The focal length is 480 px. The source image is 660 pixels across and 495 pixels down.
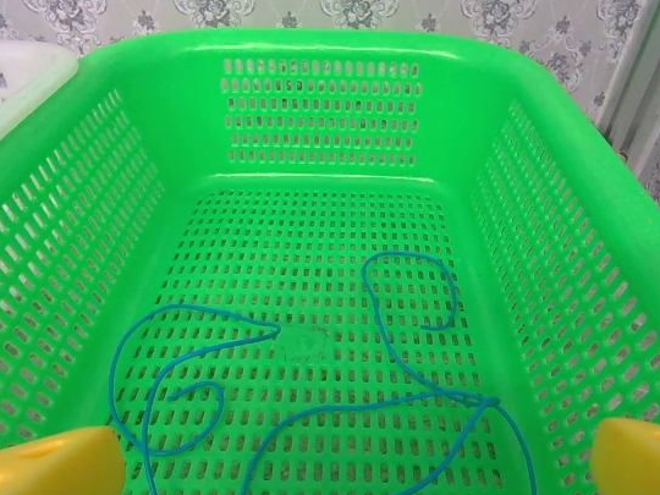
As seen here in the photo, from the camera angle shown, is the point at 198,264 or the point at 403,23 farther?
the point at 403,23

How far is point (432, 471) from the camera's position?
0.189m

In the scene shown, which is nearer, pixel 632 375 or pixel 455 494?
pixel 632 375

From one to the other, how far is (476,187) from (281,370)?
0.535ft

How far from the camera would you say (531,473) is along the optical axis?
0.181 m

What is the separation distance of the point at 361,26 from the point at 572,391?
0.332 meters

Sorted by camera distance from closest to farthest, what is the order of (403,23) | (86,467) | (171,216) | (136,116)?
1. (86,467)
2. (136,116)
3. (171,216)
4. (403,23)

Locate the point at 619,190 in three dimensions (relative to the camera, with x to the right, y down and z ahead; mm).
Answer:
(111, -22, 178)

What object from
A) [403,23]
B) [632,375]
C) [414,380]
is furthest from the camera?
[403,23]

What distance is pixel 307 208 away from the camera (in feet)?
1.026

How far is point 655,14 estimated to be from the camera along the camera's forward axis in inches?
15.19

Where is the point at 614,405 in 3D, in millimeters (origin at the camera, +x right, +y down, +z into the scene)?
(103, 57, 164)

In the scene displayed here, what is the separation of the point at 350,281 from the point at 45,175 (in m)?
0.153

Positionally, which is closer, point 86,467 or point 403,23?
point 86,467

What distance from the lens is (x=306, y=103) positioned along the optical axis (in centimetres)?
29.2

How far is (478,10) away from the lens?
1.292 ft

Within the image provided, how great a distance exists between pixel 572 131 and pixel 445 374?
0.415ft

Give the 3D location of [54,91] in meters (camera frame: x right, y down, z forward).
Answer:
(-0.126, -0.071, 0.225)

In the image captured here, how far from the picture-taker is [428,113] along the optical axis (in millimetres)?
290

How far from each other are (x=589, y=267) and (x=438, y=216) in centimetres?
13.2

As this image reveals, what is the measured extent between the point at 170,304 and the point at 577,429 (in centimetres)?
19.7

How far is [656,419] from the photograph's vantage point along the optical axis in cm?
14.1

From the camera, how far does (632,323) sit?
0.157 metres
